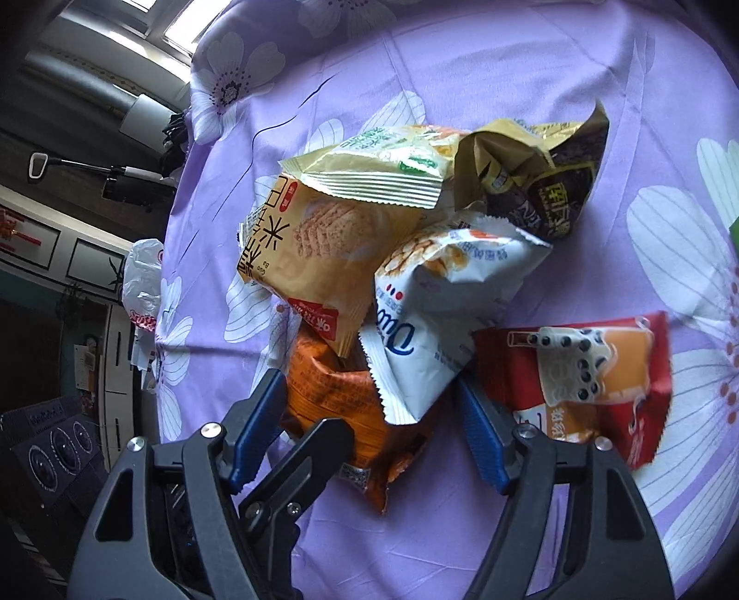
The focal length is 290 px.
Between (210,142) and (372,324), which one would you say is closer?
(372,324)

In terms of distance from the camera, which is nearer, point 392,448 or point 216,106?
point 392,448

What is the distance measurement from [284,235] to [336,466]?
0.340 ft

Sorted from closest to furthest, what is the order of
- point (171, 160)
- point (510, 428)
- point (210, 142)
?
point (510, 428), point (210, 142), point (171, 160)

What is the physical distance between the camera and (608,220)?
0.313ft

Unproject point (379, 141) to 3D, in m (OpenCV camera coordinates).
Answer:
(0.004, -0.079, 0.124)

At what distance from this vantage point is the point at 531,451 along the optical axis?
0.062 metres

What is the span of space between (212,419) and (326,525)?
0.141 meters

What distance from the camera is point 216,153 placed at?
347mm

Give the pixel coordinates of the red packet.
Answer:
(596,383)

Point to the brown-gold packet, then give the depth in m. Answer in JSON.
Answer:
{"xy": [531, 185], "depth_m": 0.089}

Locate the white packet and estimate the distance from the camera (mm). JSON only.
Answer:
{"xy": [430, 323], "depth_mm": 88}

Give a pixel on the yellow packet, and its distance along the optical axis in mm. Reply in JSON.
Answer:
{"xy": [319, 259], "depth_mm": 119}

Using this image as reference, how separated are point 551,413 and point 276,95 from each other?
1.483ft

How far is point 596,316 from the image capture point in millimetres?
92

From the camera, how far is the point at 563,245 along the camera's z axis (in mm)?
107

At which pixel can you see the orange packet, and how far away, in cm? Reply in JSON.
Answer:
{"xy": [333, 397], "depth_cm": 10.3}

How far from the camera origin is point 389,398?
0.084 m

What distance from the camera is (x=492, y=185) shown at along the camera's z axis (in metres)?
0.095

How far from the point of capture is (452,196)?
0.101 metres

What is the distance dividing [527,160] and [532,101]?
10.3cm

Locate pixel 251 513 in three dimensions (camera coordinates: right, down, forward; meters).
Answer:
(-0.038, 0.067, 0.065)
